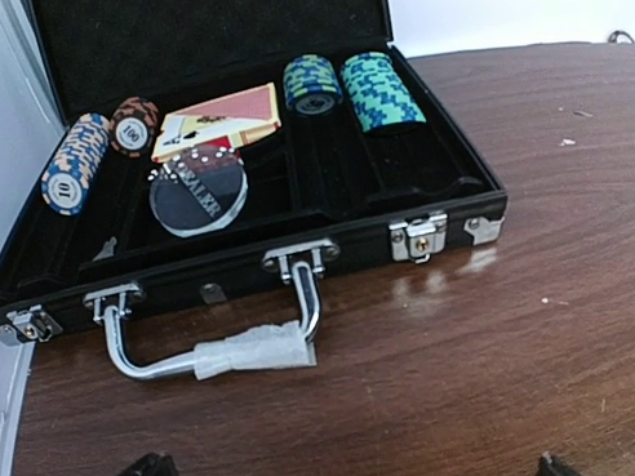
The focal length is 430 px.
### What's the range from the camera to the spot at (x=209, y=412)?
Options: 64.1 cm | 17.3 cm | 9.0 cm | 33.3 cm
17.3 cm

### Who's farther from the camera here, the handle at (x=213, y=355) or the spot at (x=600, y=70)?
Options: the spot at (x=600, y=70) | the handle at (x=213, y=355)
the spot at (x=600, y=70)

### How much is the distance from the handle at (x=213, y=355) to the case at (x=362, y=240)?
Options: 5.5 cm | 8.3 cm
8.3 cm

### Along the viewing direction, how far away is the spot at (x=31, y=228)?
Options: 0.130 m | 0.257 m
0.257 m

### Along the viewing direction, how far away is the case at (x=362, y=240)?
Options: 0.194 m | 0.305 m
0.194 m

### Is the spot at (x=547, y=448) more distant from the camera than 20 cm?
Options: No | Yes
No

